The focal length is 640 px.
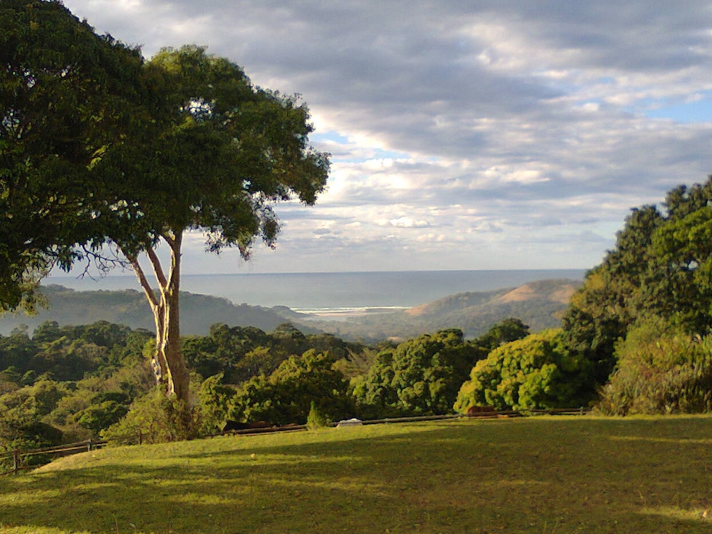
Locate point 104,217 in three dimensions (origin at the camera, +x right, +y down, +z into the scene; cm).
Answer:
(-445, -89, 1134)

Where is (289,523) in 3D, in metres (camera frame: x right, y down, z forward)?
(-0.78, 3.01, 7.63)

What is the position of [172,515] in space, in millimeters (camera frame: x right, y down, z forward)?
(-2284, 3095, 8141)

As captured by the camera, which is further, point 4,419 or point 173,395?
point 4,419

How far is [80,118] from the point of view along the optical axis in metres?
11.9

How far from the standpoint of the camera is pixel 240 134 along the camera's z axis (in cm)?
1697

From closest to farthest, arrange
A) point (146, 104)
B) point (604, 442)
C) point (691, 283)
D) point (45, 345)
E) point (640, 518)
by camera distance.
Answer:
1. point (640, 518)
2. point (604, 442)
3. point (146, 104)
4. point (691, 283)
5. point (45, 345)

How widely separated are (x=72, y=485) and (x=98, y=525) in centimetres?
240

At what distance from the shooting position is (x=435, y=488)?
28.4ft

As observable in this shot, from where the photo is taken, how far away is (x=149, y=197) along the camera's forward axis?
11.8m

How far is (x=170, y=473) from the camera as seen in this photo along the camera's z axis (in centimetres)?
1025

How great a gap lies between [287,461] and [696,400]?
347 inches

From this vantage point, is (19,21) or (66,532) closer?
(66,532)

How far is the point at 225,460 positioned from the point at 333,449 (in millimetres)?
1830

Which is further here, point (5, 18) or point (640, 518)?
point (5, 18)

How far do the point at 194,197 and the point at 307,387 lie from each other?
573 inches

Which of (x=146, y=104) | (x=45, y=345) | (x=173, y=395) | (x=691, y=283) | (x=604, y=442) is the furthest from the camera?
(x=45, y=345)

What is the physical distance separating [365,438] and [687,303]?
20.3 m

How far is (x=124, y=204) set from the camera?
1221 centimetres

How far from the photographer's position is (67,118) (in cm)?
1182

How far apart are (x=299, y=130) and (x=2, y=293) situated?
9333 mm

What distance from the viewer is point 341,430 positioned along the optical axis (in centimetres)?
1358

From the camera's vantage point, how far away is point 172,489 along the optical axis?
932cm
